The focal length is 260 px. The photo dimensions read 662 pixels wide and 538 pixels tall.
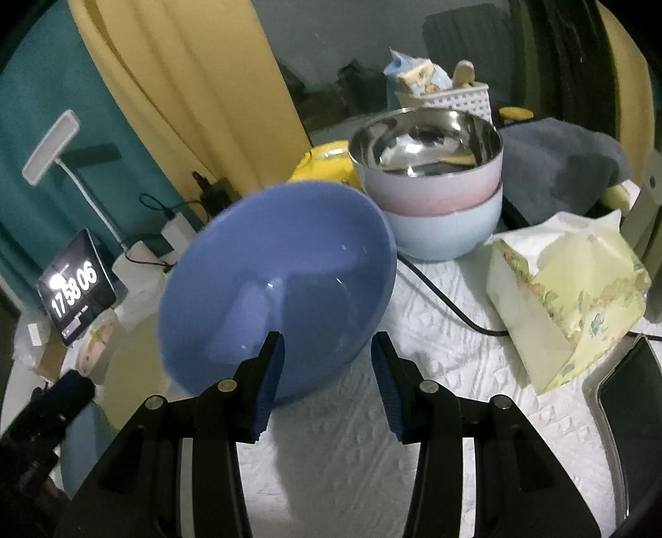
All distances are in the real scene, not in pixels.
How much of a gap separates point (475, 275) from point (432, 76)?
0.722ft

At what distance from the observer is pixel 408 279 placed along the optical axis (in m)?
0.20

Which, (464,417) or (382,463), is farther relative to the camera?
(382,463)

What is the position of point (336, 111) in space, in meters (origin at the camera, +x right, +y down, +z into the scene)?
(0.020, -0.371, 0.515)

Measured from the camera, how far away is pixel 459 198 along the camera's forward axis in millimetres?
132

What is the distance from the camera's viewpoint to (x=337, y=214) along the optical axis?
0.584ft

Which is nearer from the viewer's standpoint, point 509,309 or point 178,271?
point 509,309

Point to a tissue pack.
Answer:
(570, 290)

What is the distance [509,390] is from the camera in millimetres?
111

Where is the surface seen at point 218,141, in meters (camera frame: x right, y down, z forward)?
(-0.155, -0.182, 0.303)

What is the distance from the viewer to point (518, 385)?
0.11m

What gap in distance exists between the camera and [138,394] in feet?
0.68

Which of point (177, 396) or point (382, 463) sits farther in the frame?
point (177, 396)

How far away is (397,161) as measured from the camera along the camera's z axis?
187 mm

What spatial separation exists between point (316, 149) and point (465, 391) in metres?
0.31

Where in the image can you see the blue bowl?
[269,269]

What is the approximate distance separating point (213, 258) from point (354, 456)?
0.579 feet

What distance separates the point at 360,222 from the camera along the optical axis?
16.4cm

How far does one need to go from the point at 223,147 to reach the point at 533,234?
14.56 inches
